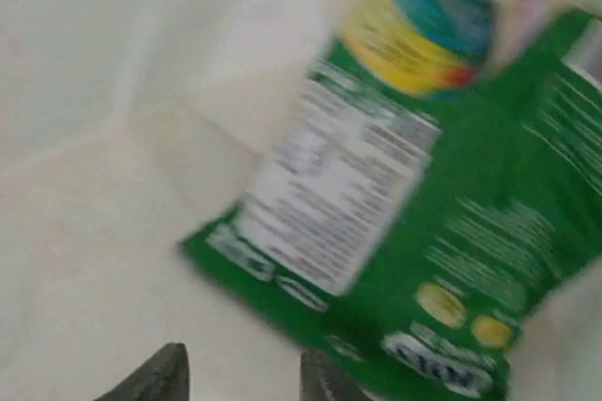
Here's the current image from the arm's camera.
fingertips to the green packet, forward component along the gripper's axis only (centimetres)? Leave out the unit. 10.5
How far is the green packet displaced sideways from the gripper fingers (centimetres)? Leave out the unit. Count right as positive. 8.4
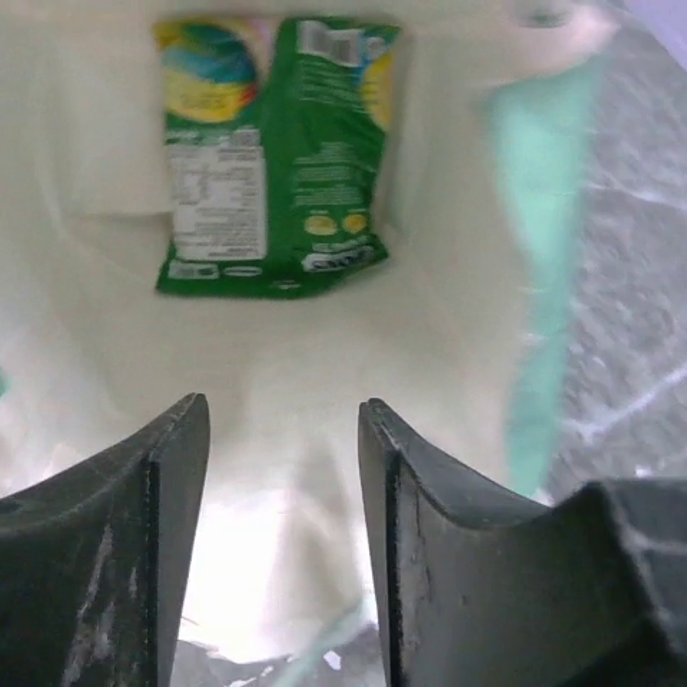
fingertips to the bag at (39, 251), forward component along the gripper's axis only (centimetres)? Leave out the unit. 17.2
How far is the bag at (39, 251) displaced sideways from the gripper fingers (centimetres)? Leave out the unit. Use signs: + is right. -15.7
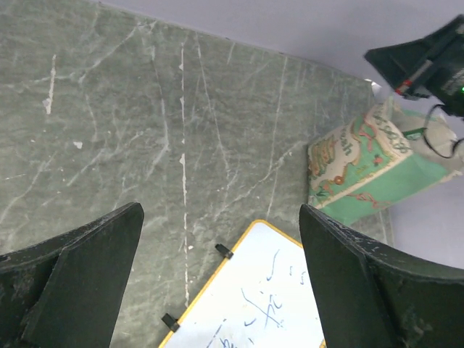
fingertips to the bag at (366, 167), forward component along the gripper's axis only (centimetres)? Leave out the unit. 26.2
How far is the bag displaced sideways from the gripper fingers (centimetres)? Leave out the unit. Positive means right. 23.9
